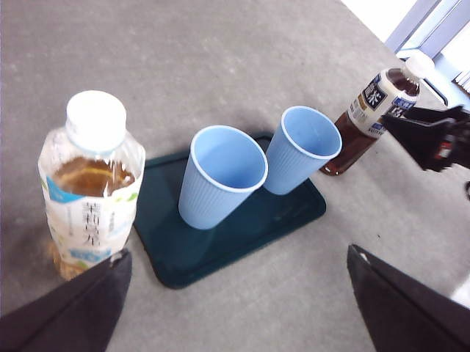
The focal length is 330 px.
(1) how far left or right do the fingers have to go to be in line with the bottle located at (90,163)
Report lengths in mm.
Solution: Should be 89 millimeters to the left.
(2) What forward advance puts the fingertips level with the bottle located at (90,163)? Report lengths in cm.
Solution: About 8.1 centimeters, forward only.
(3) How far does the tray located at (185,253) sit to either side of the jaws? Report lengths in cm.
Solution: From here, 6.3 centimeters to the left.
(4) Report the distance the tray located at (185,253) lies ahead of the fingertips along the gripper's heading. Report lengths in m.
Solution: 0.218 meters from the fingertips.
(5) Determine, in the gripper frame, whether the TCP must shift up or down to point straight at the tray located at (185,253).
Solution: The gripper should go down.
